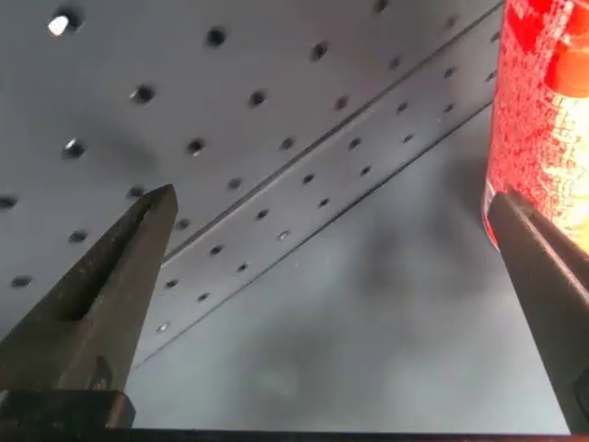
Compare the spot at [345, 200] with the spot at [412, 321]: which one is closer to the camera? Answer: The closer one is the spot at [412, 321].
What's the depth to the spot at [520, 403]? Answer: It's roughly 15.2 cm from the lens.
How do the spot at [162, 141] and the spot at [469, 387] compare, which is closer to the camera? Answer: the spot at [162, 141]
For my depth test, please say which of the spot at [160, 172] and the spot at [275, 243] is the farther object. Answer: The farther one is the spot at [275, 243].
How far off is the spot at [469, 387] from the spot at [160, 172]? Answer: About 14.4 cm, straight-line.
